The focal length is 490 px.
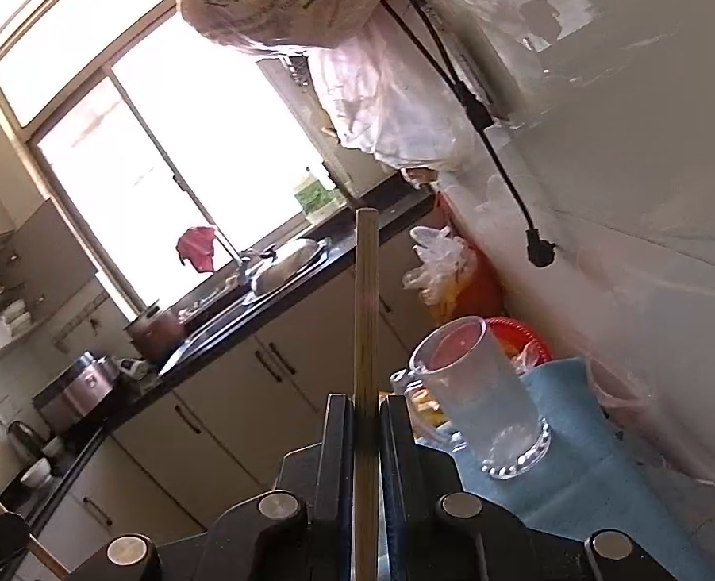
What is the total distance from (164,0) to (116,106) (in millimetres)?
534

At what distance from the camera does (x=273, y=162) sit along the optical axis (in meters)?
1.980

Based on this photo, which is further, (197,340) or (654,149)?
(197,340)

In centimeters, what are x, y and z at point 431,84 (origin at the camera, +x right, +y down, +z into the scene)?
(9.1, -25.4, 56.0)

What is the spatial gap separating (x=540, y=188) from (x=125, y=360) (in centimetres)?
203.4

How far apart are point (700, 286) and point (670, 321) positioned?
97 mm

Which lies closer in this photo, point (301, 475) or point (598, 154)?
point (301, 475)

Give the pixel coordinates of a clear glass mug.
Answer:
[478, 401]

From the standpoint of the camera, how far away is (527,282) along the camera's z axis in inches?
37.33

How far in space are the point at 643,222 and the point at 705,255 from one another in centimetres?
7.5

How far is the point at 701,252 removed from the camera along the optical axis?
27.8 cm

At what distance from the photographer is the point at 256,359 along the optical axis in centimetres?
154.2

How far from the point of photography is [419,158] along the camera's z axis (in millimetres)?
606

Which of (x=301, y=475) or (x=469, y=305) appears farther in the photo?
(x=469, y=305)

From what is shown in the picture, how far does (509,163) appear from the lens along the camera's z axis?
22.66 inches

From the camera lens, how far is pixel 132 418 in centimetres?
158.9

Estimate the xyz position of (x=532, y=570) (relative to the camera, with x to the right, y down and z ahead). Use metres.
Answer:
(0.026, 0.042, 0.062)

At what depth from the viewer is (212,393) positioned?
5.148ft
